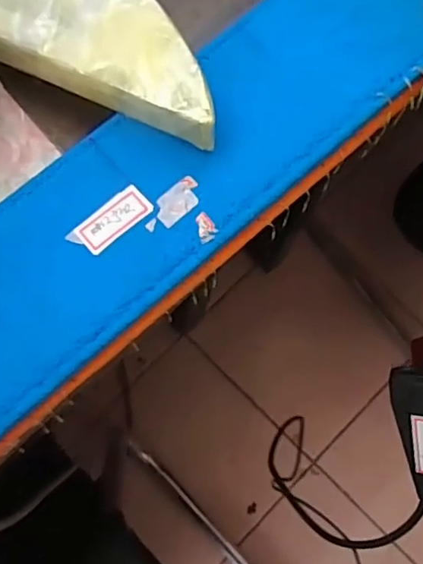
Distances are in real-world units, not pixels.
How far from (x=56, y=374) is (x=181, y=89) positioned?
0.135 meters

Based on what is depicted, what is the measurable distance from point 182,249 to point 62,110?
0.347ft

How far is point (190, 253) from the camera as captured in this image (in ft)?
0.856

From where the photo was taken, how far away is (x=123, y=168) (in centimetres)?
27.2

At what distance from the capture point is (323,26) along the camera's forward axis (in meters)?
0.296

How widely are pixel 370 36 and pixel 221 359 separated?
960 mm

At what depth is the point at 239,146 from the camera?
0.899 feet

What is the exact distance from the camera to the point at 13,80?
0.304 m

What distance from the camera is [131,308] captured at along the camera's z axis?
9.96 inches

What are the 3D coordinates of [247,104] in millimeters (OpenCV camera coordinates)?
(18, -84, 281)

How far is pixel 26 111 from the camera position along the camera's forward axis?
302 millimetres

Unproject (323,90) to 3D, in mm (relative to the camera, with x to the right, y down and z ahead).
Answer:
(55, -92, 286)

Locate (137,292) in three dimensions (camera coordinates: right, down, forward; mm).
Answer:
(-33, 6, 255)

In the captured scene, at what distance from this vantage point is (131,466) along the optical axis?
813 millimetres

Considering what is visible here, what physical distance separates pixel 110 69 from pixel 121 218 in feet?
0.214

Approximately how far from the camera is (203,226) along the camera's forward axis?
264 millimetres
